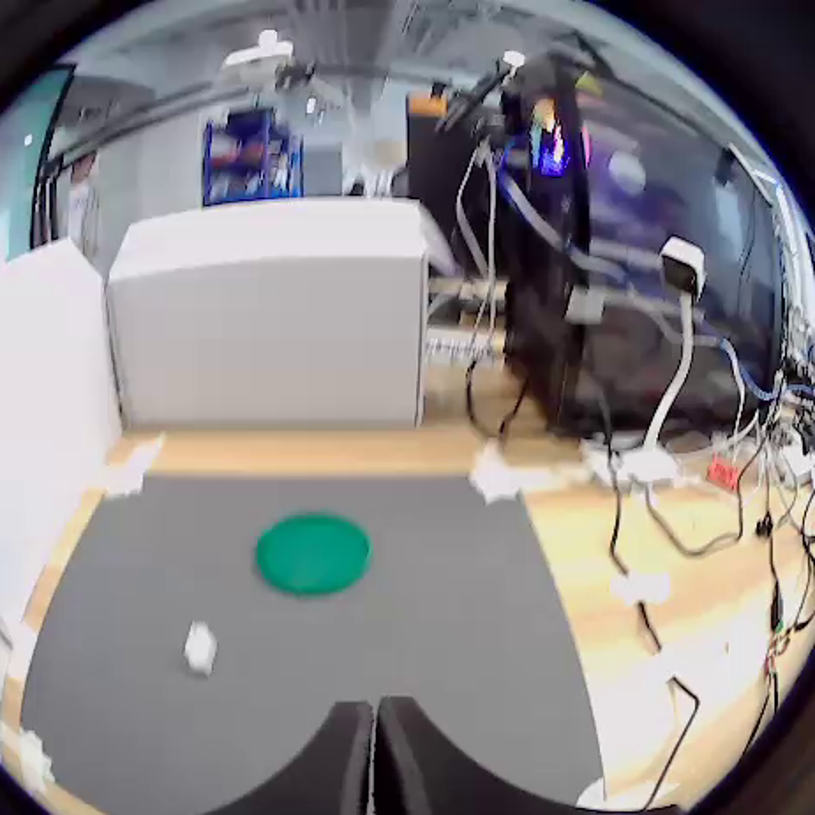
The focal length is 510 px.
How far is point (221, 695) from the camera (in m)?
0.25
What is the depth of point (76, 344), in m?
0.40
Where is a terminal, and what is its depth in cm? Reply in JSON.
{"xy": [200, 648], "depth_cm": 25.8}
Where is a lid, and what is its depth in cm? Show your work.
Pixel: (313, 553)
Edges: (254, 555), (371, 555)
Span in pixels = 371 - 254 = 117 px
True span: about 8.6 cm
Depth = focal length * true span / span in pixels = 510 * 8.6 / 117 = 37.5 cm
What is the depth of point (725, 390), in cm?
48.7
